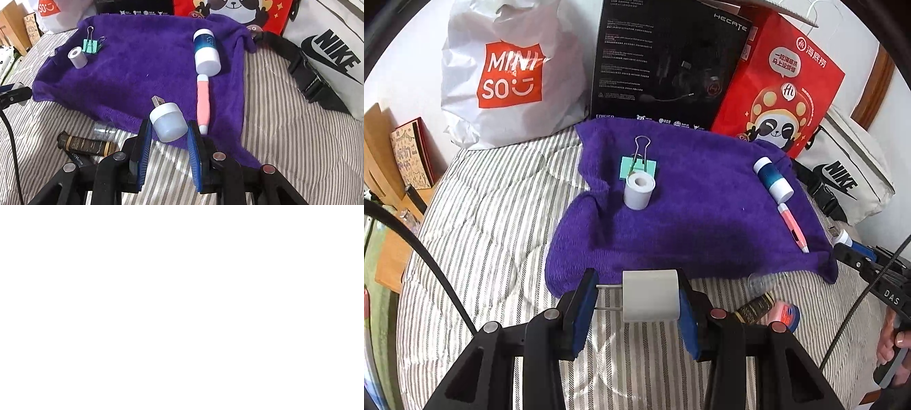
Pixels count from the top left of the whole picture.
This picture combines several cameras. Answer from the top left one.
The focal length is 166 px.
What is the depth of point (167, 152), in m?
0.185
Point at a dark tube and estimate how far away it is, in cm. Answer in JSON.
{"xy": [85, 145], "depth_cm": 18.2}
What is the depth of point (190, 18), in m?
0.282
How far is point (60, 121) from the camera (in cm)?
22.4
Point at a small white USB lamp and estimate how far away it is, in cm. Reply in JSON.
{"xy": [168, 119], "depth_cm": 11.1}
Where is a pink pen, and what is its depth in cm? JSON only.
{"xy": [203, 103], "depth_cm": 20.5}
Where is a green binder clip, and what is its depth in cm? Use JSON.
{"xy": [91, 45], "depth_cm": 29.9}
